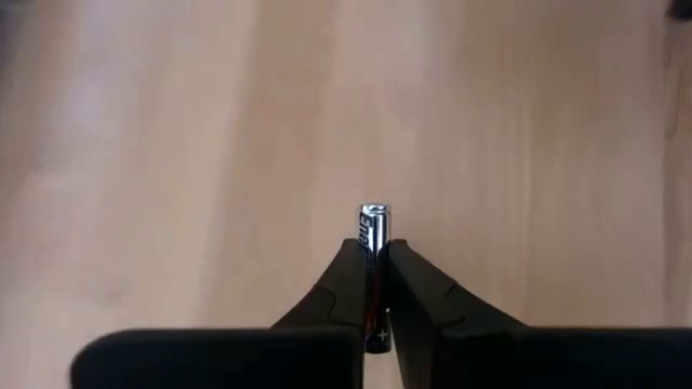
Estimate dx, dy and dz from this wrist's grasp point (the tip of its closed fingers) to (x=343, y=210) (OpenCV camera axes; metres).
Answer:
(-0.013, -0.014, 0.046)

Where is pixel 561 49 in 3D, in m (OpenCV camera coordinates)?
(0.089, -0.063, 0.145)

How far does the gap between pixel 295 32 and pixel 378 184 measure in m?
0.089

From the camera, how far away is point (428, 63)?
0.157m

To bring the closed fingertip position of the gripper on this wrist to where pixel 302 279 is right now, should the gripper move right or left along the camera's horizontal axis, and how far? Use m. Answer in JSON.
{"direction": "left", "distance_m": 0.031}

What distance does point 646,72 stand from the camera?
0.137 meters

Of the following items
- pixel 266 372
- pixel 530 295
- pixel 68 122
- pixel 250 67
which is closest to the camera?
pixel 266 372

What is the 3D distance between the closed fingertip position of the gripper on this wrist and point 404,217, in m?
0.043

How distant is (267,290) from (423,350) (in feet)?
0.337

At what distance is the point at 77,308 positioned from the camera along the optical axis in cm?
17.7

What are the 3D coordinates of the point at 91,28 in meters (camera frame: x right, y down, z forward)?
(-0.152, -0.100, 0.205)

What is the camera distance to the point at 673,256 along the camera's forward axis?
0.126 meters

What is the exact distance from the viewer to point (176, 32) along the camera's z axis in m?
0.190

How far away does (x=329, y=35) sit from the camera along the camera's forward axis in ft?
0.558

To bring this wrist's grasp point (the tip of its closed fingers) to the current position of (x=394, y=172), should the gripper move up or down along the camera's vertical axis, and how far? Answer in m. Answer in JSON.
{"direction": "up", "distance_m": 0.030}

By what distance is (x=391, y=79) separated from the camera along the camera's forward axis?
0.523 feet

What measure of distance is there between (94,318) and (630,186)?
24.7 centimetres

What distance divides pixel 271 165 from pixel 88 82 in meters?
0.128

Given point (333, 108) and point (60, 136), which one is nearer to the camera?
point (333, 108)

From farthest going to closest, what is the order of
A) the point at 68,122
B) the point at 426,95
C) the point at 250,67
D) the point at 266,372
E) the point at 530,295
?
the point at 68,122 → the point at 250,67 → the point at 426,95 → the point at 530,295 → the point at 266,372

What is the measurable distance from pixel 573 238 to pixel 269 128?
0.455 feet

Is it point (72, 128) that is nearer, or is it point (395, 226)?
point (395, 226)

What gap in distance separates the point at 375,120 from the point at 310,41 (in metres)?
0.054

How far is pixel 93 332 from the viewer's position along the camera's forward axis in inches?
6.79

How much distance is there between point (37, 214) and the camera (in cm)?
19.1

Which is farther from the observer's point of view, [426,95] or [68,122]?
[68,122]

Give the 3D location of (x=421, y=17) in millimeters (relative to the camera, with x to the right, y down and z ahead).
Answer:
(33, -84, 161)
